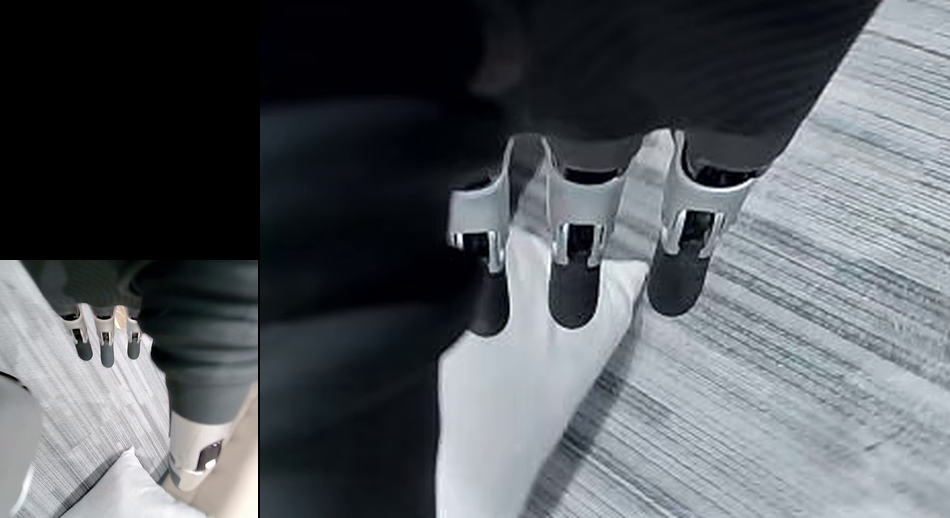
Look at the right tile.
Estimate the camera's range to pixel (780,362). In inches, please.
The camera is separated from pixel (780,362) by 24.0 in.

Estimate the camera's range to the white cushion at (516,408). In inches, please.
The camera is separated from the white cushion at (516,408) by 23.7 in.

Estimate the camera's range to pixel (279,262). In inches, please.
The camera is separated from pixel (279,262) by 2.0 in.

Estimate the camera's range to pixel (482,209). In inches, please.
The camera is separated from pixel (482,209) by 5.6 in.

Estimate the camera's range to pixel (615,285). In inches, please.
The camera is separated from pixel (615,285) by 26.3 in.

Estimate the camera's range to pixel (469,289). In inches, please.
The camera is separated from pixel (469,289) by 2.6 in.

